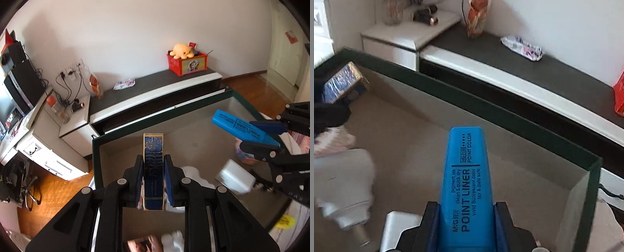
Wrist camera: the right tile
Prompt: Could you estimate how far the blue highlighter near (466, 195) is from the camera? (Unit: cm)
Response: Around 11cm

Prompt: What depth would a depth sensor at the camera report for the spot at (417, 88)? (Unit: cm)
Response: Around 23cm

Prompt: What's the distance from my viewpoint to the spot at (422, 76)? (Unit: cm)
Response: Around 22cm

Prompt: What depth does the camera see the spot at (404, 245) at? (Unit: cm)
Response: Around 8cm

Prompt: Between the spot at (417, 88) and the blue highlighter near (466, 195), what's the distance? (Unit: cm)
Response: Around 14cm

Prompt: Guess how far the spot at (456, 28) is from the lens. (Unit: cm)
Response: Around 110cm

